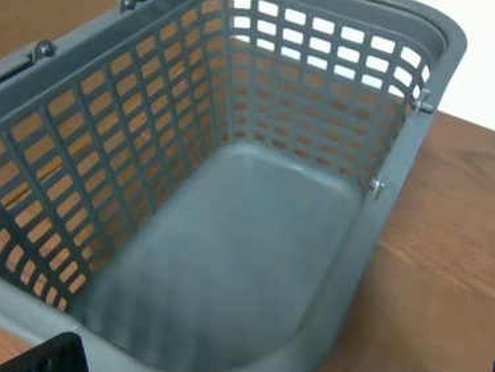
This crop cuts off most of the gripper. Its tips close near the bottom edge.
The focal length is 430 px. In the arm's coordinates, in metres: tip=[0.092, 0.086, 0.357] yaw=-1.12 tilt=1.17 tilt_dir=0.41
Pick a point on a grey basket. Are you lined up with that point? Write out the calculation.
Grey basket: at (135, 191)
Going straight down, the gripper lands: below the image
Offset right in the image: about -0.151 m
Offset up in the image: about 0.302 m
Image right, in the arm's axes = (cos(yaw), sin(yaw)) = (cos(-1.12), sin(-1.12)) = (0.436, -0.900)
Image up, in the arm's axes = (-sin(yaw), cos(yaw)) = (0.900, 0.436)
Move = offset right * image right + offset up * image up = -0.151 * (0.436, -0.900) + 0.302 * (0.900, 0.436) = (0.206, 0.268) m
Target = tip + move = (0.092, 0.086) + (0.206, 0.268) = (0.298, 0.354) m
Length of the move = sqrt(0.206^2 + 0.268^2) = 0.338 m
Lined up (within 0.02 m)? 0.338 >= 0.02, so no
